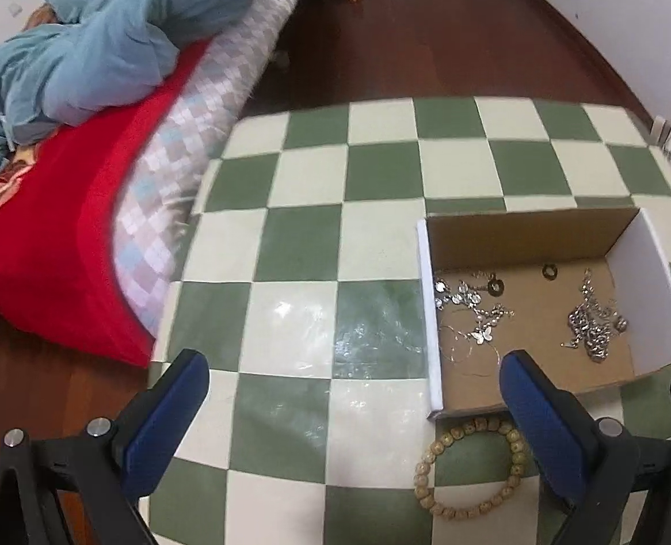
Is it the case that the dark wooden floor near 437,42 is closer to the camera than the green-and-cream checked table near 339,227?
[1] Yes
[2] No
2
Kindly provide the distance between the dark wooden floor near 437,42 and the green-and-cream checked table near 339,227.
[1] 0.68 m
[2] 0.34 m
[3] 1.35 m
3
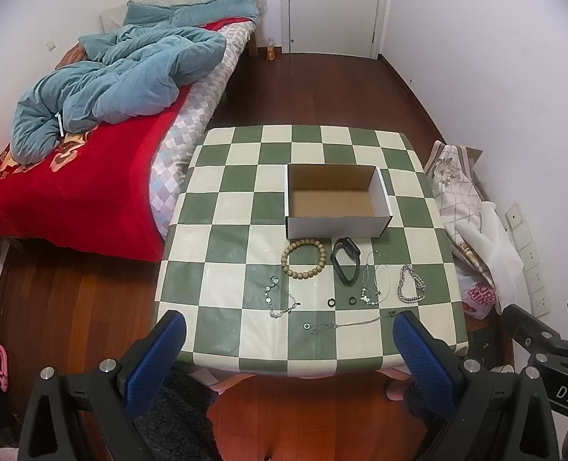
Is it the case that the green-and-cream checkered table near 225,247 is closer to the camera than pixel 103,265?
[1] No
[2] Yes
2
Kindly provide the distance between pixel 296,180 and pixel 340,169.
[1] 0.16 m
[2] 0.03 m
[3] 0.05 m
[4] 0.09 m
4
